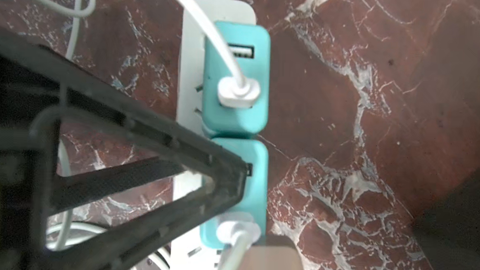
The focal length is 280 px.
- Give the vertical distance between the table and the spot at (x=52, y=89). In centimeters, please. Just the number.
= 12.0
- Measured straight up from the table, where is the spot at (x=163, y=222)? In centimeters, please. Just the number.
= 9.0
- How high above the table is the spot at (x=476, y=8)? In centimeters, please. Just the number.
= 0.0
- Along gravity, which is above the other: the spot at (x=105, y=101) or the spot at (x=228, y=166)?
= spot at (x=105, y=101)
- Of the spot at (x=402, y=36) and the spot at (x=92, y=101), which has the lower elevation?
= spot at (x=402, y=36)
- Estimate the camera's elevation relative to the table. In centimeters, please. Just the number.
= 17.9
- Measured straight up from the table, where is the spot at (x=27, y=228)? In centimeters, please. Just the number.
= 11.4
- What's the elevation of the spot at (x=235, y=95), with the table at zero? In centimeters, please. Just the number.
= 7.9
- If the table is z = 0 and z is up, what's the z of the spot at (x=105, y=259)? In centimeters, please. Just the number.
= 10.2
